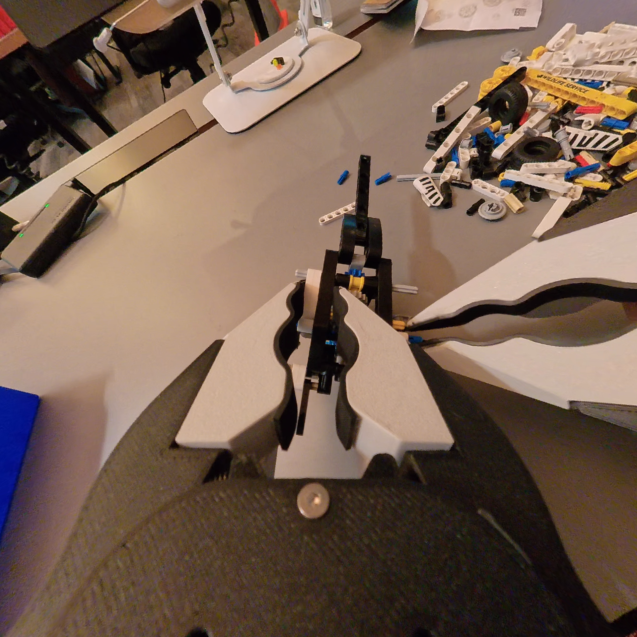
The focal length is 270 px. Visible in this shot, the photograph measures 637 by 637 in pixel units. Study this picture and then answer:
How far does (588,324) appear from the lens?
0.163 meters

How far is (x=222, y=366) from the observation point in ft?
0.279

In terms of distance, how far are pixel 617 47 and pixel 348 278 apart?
0.308 m

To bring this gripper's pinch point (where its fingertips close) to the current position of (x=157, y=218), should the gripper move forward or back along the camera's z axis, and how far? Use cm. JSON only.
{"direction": "forward", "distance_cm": 18.5}

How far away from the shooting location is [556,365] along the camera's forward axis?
0.092m

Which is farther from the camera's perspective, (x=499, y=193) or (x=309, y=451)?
(x=499, y=193)

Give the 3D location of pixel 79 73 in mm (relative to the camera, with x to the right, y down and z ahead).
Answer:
(-2368, -2427, 2644)

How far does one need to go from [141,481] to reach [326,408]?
0.138 metres

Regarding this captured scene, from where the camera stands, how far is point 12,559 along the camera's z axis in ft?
0.650

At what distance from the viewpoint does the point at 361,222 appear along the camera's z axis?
16.8 cm

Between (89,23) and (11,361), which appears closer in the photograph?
(89,23)

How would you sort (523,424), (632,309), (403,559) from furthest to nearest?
(523,424)
(632,309)
(403,559)

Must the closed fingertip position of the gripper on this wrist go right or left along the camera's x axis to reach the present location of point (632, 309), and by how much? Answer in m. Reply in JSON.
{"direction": "right", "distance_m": 0.140}

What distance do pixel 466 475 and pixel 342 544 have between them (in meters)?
0.031

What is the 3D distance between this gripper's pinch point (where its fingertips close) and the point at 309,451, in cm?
10.4

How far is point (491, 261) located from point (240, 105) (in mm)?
418

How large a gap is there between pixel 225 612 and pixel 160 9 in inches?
17.01

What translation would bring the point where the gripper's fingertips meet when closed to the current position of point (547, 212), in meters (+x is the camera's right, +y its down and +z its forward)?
(0.165, -0.062, 0.040)

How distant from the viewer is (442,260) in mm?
208

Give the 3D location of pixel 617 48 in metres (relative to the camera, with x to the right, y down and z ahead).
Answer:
(0.244, -0.220, 0.218)

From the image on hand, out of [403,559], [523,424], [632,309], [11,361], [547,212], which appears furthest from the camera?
[11,361]

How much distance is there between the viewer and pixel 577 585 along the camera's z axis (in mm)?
44

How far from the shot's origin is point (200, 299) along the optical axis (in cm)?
25.9

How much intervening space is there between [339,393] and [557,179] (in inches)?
9.92

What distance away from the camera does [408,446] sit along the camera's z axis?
2.50 inches

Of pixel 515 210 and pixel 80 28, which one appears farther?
pixel 80 28

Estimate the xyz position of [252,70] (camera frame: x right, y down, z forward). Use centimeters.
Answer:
(-10.6, -40.1, 43.1)
